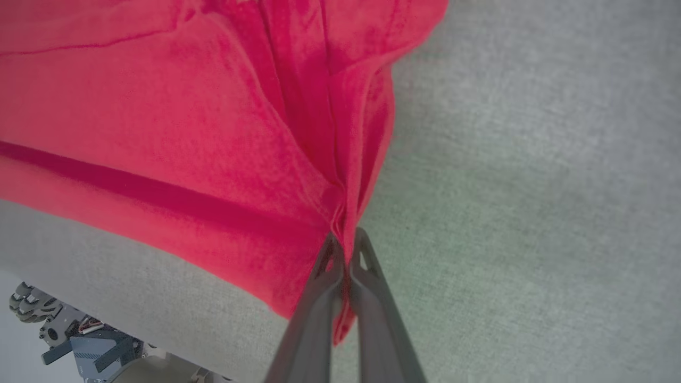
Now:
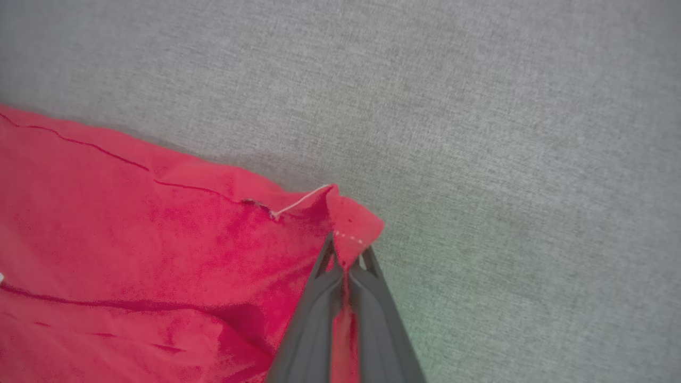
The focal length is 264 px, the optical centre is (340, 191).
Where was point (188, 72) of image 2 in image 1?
out of view
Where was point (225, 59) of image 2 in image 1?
out of view
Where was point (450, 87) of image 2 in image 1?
out of view
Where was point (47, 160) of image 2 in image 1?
out of view
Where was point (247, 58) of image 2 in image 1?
out of view
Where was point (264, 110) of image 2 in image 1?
out of view
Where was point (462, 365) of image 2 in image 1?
[540, 74]
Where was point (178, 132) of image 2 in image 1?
out of view
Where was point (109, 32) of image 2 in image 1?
out of view
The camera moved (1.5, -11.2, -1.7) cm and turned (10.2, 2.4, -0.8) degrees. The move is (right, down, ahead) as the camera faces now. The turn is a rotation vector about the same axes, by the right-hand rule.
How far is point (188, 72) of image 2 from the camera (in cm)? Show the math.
Same point in image 1: out of view, so can't triangulate
Estimated depth: about 14.2 cm
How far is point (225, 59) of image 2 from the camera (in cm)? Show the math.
Same point in image 1: out of view, so can't triangulate
Estimated depth: about 14.2 cm
